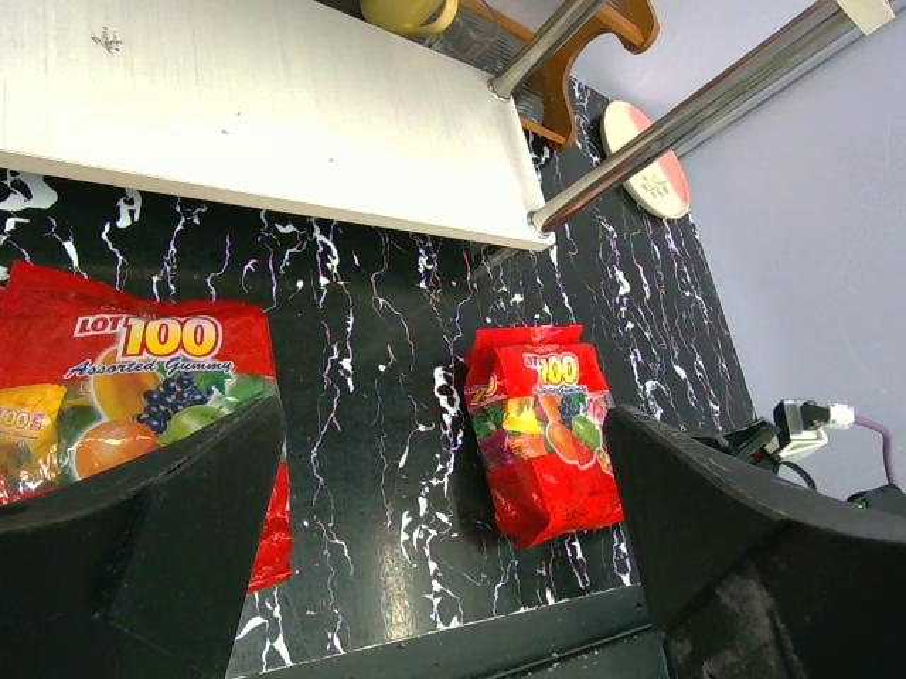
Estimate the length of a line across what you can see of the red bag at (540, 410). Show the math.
Physical span ≈ 17.4 cm
Edges: (520, 328), (571, 530)
Apparent span = √((571 − 520)² + (530 − 328)²) = 208 px
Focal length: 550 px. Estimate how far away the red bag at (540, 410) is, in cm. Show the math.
Distance from the camera = focal length × physical span ÷ apparent span = 550 × 17.4 ÷ 208 = 46.0 cm
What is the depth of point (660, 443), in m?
0.116
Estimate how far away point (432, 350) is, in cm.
47.8
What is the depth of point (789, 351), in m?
0.817
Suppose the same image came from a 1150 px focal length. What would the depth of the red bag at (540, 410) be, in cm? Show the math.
Distance from the camera = focal length × physical span ÷ apparent span = 1150 × 17.4 ÷ 208 = 96.2 cm
